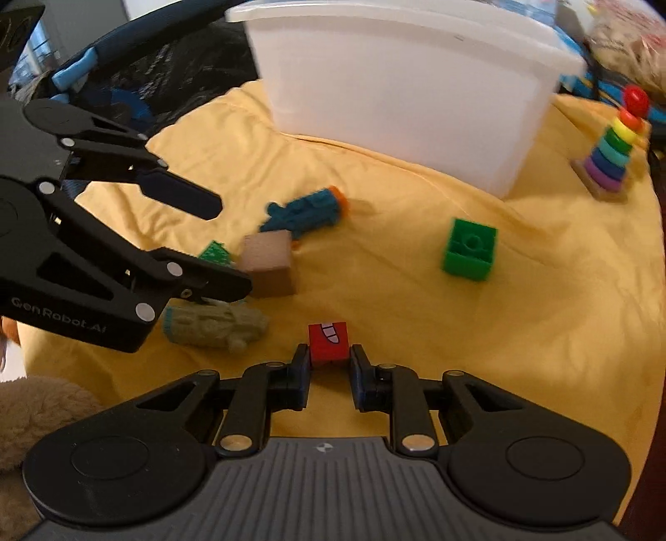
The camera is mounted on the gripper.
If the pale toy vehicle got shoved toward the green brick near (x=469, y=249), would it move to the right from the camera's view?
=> Yes.
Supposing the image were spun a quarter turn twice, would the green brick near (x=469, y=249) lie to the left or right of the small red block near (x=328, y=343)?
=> Left.
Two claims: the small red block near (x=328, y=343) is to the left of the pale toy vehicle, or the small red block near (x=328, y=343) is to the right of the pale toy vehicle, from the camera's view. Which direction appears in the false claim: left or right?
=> Left.
